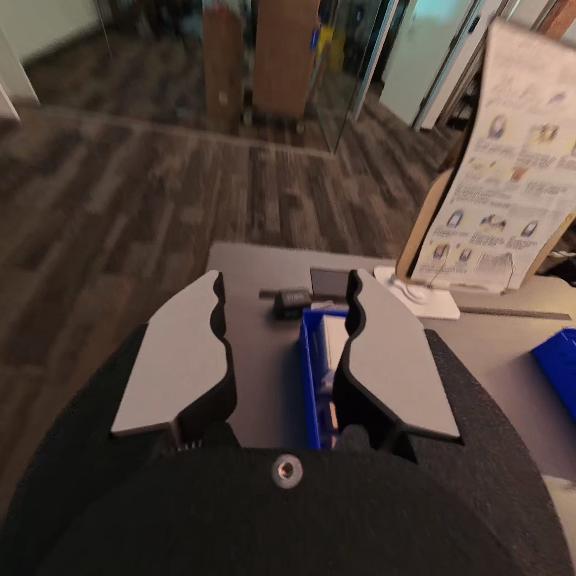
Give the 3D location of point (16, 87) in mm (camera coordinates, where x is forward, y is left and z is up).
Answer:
(2275, 2345, 1742)

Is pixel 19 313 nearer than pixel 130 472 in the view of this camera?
No

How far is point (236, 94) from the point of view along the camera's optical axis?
8.902 ft

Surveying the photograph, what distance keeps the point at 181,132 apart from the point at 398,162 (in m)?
2.34

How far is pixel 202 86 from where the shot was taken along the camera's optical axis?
10.919 feet

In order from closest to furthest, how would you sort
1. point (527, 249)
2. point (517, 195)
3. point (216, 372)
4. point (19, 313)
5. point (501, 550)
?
point (501, 550) < point (216, 372) < point (517, 195) < point (527, 249) < point (19, 313)

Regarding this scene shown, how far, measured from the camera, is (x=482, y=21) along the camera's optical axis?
2904mm

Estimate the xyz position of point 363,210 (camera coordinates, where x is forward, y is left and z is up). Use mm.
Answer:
(2253, -655, 672)

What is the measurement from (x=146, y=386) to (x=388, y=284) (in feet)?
2.41

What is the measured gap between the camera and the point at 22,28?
2.64m

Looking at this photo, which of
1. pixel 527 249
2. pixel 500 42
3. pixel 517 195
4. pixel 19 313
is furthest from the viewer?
pixel 19 313

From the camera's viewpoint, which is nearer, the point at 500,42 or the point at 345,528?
the point at 345,528

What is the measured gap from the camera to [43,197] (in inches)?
66.08

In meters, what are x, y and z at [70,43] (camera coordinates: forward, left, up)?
(3.329, 2.753, 3.102)

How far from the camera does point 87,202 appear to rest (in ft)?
5.66

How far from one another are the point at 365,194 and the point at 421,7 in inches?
125.05

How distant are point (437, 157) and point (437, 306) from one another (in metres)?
3.46

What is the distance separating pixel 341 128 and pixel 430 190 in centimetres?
336.0

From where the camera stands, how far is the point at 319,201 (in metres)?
2.22

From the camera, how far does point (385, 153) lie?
10.109ft

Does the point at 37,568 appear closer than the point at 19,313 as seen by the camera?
Yes

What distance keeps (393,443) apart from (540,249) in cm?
72.9

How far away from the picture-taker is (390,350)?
8.0 cm
